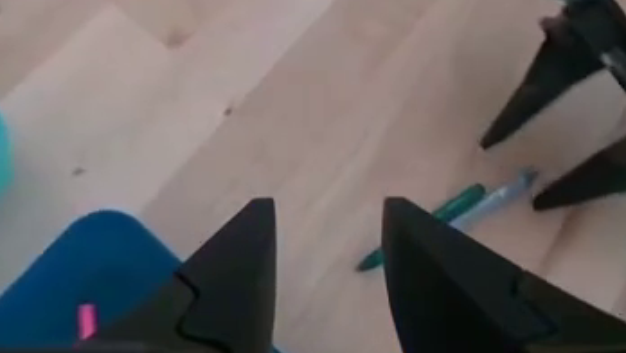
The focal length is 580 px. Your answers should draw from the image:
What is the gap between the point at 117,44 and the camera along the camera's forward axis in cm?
31.3

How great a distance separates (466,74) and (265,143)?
0.445 ft

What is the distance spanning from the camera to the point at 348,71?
13.50 inches

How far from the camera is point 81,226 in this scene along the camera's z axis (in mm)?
225

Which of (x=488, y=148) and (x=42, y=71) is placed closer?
(x=42, y=71)

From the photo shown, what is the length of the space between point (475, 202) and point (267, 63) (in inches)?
5.62

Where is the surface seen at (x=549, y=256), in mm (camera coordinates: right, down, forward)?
(134, 45, 344)

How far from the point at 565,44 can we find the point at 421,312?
0.821 feet

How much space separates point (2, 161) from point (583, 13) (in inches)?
11.05

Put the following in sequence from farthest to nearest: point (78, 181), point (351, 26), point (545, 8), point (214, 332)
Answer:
point (545, 8), point (351, 26), point (78, 181), point (214, 332)

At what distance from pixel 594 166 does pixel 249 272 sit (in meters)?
0.296

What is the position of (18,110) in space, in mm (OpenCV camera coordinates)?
(-153, -34, 291)

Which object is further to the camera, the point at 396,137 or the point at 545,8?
the point at 545,8

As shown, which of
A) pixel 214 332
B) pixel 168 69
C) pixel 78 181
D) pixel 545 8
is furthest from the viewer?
pixel 545 8

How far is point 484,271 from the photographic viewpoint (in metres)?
0.078

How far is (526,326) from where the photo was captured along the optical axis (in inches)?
2.52

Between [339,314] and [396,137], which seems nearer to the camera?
[339,314]

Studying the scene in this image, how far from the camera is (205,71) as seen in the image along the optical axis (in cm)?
32.1

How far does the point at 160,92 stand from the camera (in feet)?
1.024

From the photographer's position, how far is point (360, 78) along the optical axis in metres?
0.343

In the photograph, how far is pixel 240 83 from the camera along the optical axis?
325mm

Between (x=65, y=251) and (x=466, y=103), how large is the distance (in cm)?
24.2

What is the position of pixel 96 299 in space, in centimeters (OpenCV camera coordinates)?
(-10.2, 5.8, 27.3)
